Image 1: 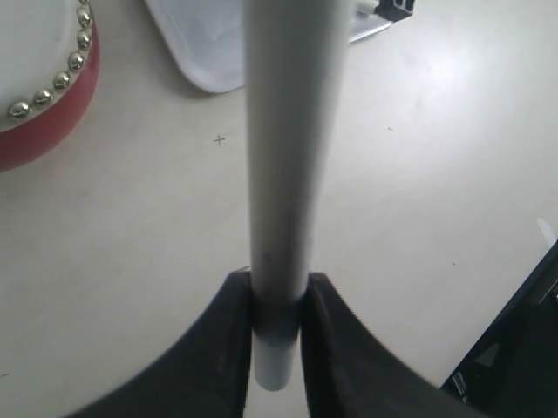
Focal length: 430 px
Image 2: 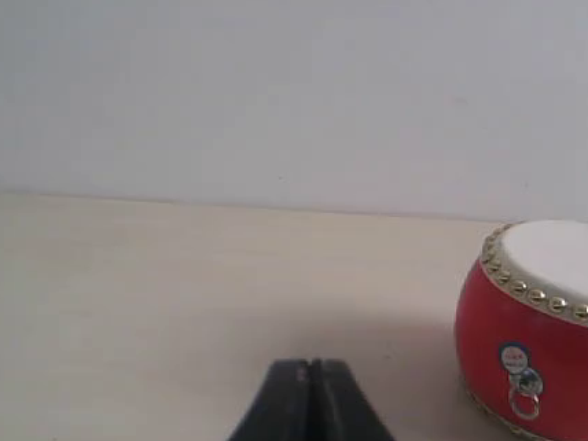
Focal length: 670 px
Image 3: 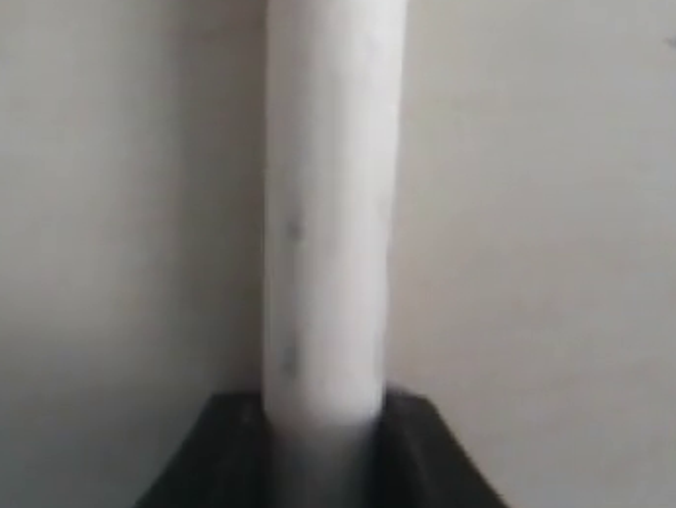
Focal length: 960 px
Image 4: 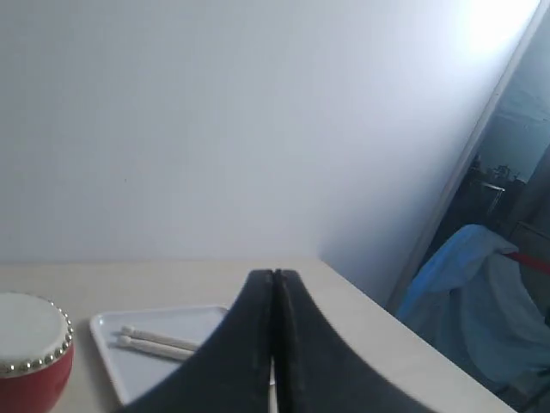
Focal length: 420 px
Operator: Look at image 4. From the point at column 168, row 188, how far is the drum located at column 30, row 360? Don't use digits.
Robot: Forty-three centimetres.
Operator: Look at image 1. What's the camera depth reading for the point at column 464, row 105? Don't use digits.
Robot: Fifty centimetres.
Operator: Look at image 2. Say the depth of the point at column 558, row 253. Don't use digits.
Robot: Forty-one centimetres.
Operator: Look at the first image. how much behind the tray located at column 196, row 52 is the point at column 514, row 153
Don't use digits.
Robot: Nineteen centimetres.
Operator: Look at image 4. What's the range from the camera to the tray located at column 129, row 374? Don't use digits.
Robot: Fifty-seven centimetres.
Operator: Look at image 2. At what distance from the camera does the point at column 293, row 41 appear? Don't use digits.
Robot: Sixty-two centimetres.
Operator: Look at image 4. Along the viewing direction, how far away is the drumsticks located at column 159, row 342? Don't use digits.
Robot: Sixty-four centimetres.
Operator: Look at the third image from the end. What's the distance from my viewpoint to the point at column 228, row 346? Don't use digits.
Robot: Forty-eight centimetres.
